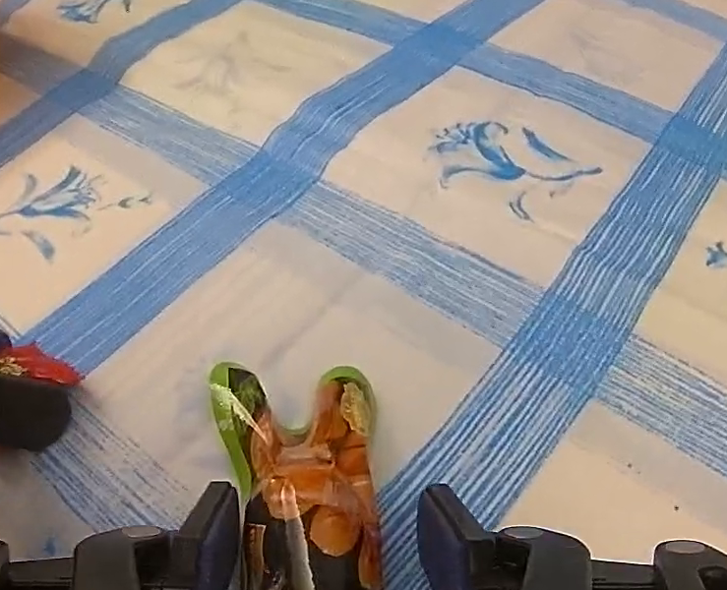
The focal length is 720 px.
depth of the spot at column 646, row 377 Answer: The spot at column 646, row 377 sits about 190mm away.
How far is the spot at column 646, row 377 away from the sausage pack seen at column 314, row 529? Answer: It's about 108mm.
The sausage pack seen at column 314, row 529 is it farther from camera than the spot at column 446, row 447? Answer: no
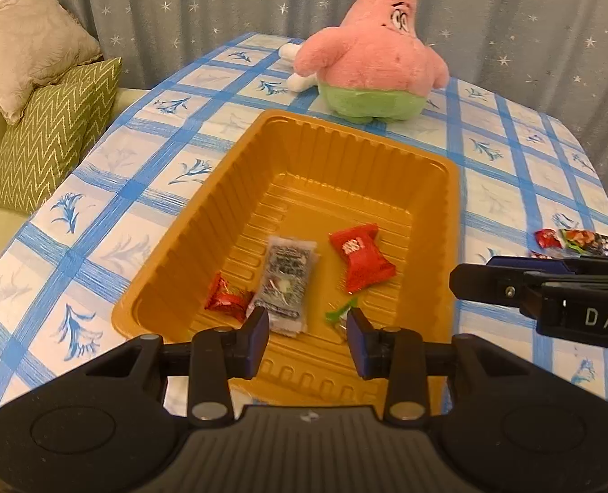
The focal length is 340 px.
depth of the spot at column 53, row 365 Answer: The spot at column 53, row 365 sits about 215mm away.
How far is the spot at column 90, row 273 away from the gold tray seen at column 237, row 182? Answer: It's about 167mm.
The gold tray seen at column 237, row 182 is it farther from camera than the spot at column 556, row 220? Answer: no
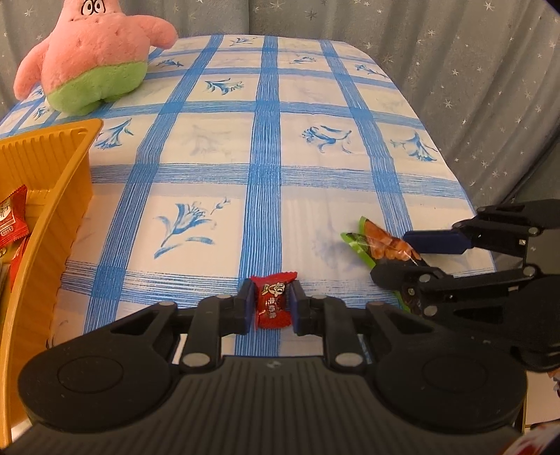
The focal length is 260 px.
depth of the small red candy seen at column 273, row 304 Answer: The small red candy seen at column 273, row 304 sits about 140mm away.
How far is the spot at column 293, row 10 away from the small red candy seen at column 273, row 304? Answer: It's about 637mm.
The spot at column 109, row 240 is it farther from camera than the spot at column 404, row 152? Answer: no
